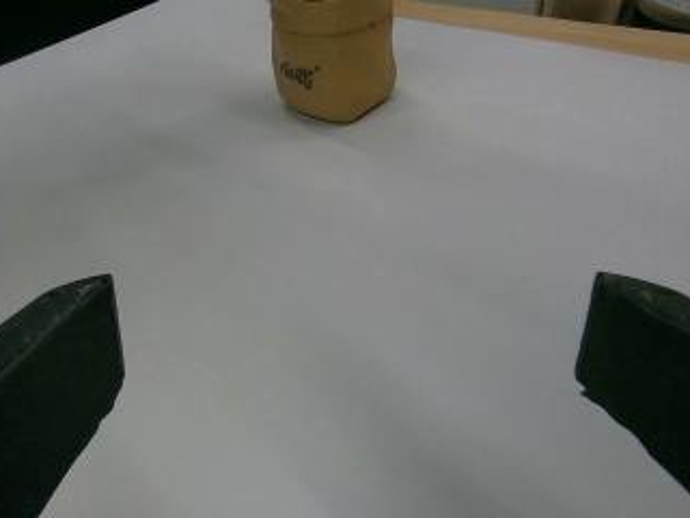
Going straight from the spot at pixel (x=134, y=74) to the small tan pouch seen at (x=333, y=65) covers 9.6 inches.
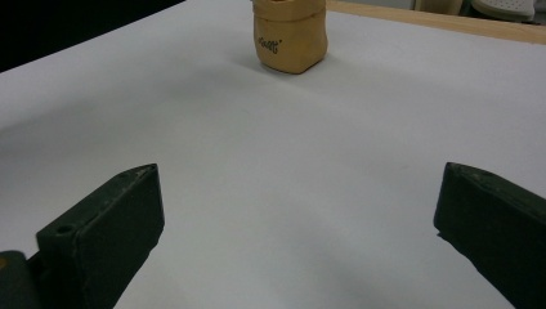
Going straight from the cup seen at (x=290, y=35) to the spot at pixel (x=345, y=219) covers 7.7 inches.
